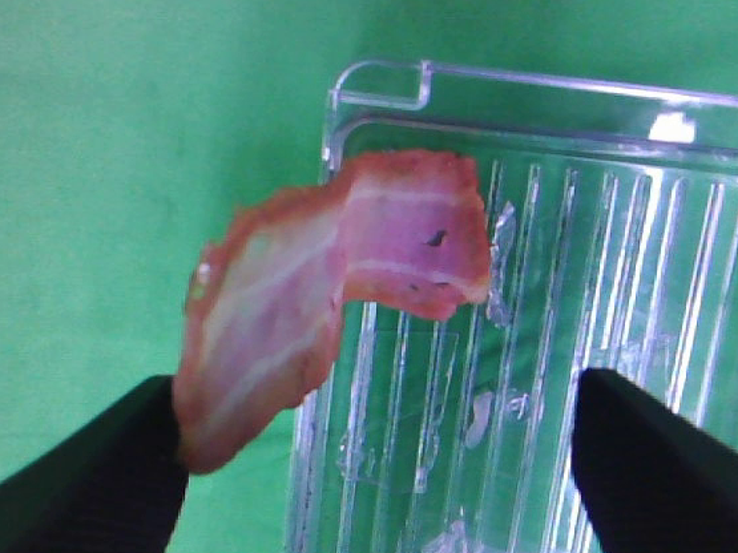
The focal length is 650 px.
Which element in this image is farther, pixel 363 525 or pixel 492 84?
pixel 363 525

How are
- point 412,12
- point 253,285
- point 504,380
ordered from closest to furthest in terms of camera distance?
point 253,285 < point 412,12 < point 504,380

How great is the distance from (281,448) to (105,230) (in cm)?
8.5

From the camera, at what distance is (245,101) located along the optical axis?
18.4 cm

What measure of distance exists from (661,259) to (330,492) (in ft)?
0.41

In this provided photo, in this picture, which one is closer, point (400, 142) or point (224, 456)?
point (224, 456)

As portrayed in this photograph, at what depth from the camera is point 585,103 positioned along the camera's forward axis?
18.8cm

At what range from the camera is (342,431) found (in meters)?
0.21

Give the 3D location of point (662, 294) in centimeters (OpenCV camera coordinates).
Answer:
(9.1, 0.5, 20.3)

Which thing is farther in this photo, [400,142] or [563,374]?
[563,374]

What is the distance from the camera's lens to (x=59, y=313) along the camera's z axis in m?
0.20

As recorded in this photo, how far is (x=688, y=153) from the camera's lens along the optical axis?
0.19m

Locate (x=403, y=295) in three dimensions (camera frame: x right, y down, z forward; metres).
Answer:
(0.010, 0.006, 0.197)

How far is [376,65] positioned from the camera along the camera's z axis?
18.4 cm

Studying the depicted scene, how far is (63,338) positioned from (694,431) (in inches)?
6.76

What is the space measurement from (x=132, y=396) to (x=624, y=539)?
0.262ft

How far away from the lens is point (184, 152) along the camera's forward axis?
187 millimetres

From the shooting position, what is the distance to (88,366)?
7.90 inches

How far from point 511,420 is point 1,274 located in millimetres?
159

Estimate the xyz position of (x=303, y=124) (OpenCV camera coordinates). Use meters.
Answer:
(-0.019, -0.044, 0.187)

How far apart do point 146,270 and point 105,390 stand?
0.04m

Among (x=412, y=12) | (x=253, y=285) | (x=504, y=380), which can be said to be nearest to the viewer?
(x=253, y=285)

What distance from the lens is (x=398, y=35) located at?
0.597 ft
